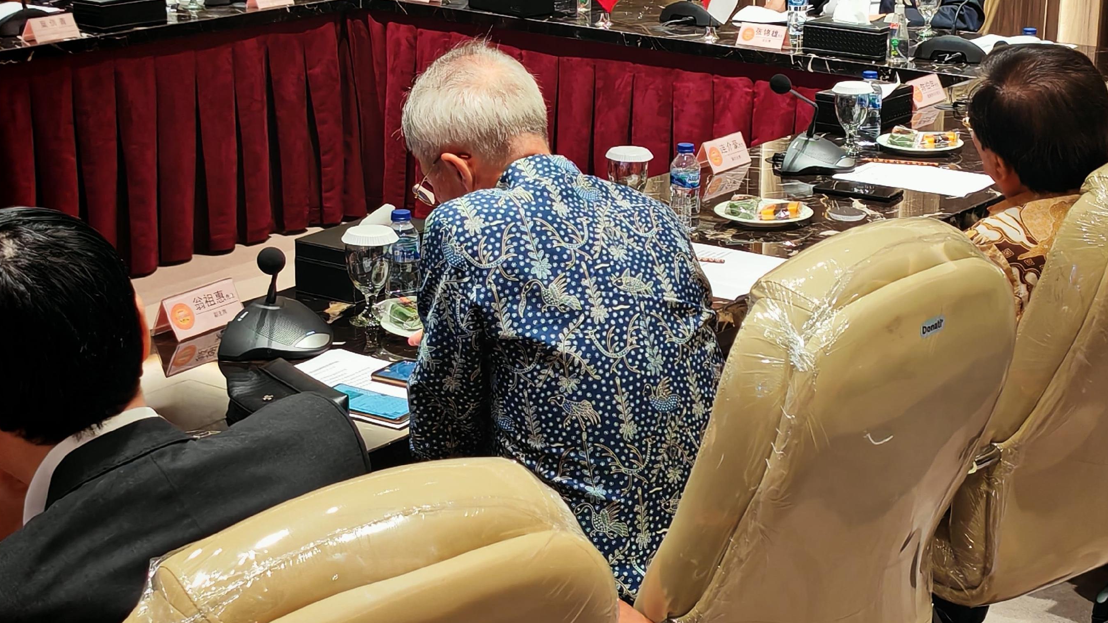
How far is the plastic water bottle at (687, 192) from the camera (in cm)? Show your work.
Opposite edges: (687, 142), (687, 231)
True size ≈ 15.8 cm
Size in pixels = 231 − 142 = 89 px
Focal length ≈ 1540 px
Distance from the camera = focal length × true size / size in pixels = 1540 × 15.8 / 89 = 273.4 cm
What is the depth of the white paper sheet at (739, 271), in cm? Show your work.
Opposite edges: (692, 244), (783, 260)
True size ≈ 14.8 cm
Size in pixels = √((783 − 692)² + (260 − 244)²) = 92 px
Distance from the camera = focal length × true size / size in pixels = 1540 × 14.8 / 92 = 247.7 cm
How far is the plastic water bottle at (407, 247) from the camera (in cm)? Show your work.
Opposite edges: (405, 208), (405, 295)
True size ≈ 13.2 cm
Size in pixels = 295 − 208 = 87 px
Distance from the camera = focal length × true size / size in pixels = 1540 × 13.2 / 87 = 233.7 cm
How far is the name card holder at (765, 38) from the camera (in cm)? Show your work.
Opposite edges: (737, 36), (788, 42)
True size ≈ 13.2 cm
Size in pixels = √((788 − 737)² + (42 − 36)²) = 51 px
Distance from the camera = focal length × true size / size in pixels = 1540 × 13.2 / 51 = 398.6 cm
